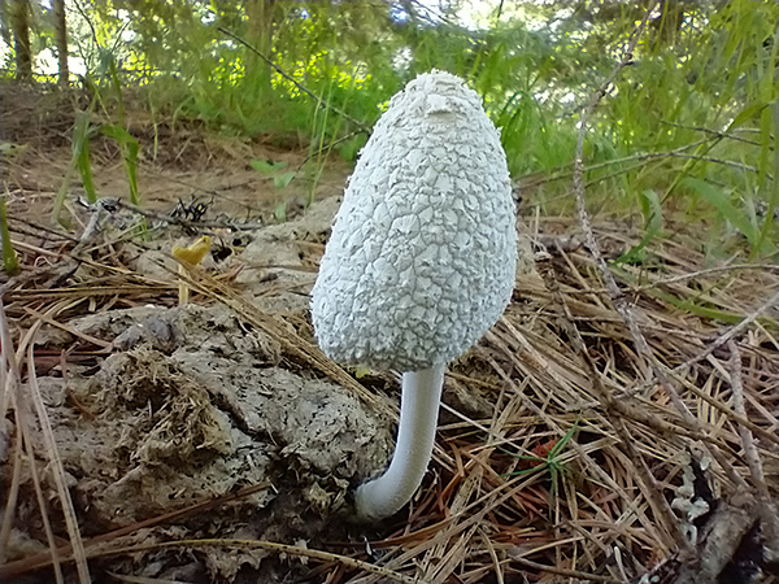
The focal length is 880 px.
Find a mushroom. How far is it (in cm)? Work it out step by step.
Position in the image: (417, 261)
Opposite edges: (378, 518), (448, 74)
Apparent span = √((448 − 378)² + (518 − 74)²) = 449 px
True span ≈ 9.9 cm
Distance from the camera = focal length × true span ÷ apparent span = 880 × 9.9 ÷ 449 = 19.4 cm
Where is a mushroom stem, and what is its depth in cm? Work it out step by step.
Position in the image: (407, 447)
Opposite edges: (378, 518), (438, 365)
Apparent span = √((438 − 378)² + (518 − 365)²) = 164 px
True span ≈ 4.3 cm
Distance from the camera = focal length × true span ÷ apparent span = 880 × 4.3 ÷ 164 = 23.1 cm
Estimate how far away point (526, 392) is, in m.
0.288
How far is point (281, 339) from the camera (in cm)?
26.7
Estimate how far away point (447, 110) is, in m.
0.195
